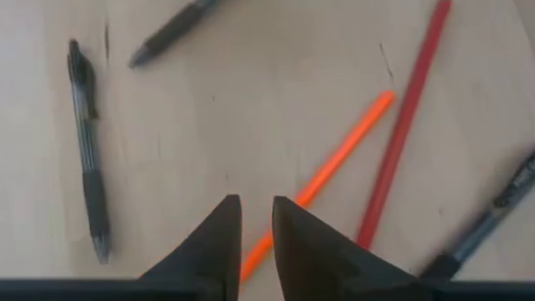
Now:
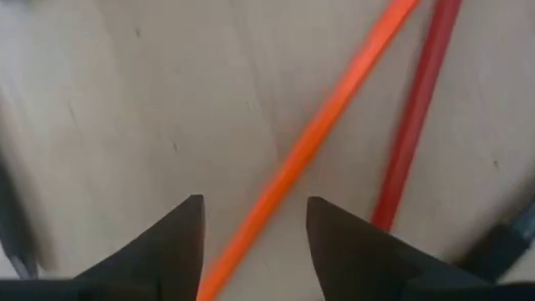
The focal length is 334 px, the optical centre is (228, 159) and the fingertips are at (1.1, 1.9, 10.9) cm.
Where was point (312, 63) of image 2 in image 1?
[322, 137]
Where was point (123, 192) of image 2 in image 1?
[184, 203]
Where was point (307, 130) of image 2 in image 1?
[316, 176]
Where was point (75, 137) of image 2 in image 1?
[156, 162]
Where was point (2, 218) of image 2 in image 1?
[94, 206]
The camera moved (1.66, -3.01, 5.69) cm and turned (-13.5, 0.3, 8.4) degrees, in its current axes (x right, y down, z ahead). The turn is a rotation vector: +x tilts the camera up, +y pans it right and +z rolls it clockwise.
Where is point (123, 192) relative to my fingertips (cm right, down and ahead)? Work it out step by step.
In image 1: (184, 203)
Lens distortion: small
Corrected for the turn = (184, 203) rotated by (13.5, -0.3, -8.4) degrees = (184, 130)
Parallax in y = 130 - 192 = -62 px
Pixels from centre = 130 - 159 = -29 px
Depth = (focal length * move down - pixels from centre * move ahead) / parallax = (334 * (-3.01) - (-29) * 5.69) / (-62) = (-1005.34 - (-165.01)) / (-62) = -840.33 / (-62) = 13.6 cm
Right of the camera = (x - centre x) * depth / focal length = (123 - 228) * 13.6 / 334 = -4.3 cm
Down from the camera = (y - centre y) * depth / focal length = (192 - 159) * 13.6 / 334 = 1.3 cm
From the fingertips = (right, down, depth) - fingertips = (-4.3, 1.3, 13.6) - (1.1, 1.9, 10.9) = (-5.4, -0.6, 2.7) cm
Would the fingertips close on that exact spot? no
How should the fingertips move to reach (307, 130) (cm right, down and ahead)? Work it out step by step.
In image 1: (316, 176)
Lens distortion: small
Corrected for the turn = (316, 176) rotated by (13.5, -0.3, -8.4) degrees = (312, 84)
Parallax in y = 84 - 130 = -46 px
Pixels from centre = 84 - 159 = -75 px
Depth = (focal length * move down - pixels from centre * move ahead) / parallax = (334 * (-3.01) - (-75) * 5.69) / (-46) = (-1005.34 - (-426.75)) / (-46) = -578.59 / (-46) = 12.6 cm
Right of the camera = (x - centre x) * depth / focal length = (307 - 228) * 12.6 / 334 = 3.0 cm
Down from the camera = (y - centre y) * depth / focal length = (130 - 159) * 12.6 / 334 = -1.1 cm
From the fingertips = (right, down, depth) - fingertips = (3.0, -1.1, 12.6) - (1.1, 1.9, 10.9) = (1.9, -3.0, 1.7) cm
Would the fingertips close on that exact spot? no
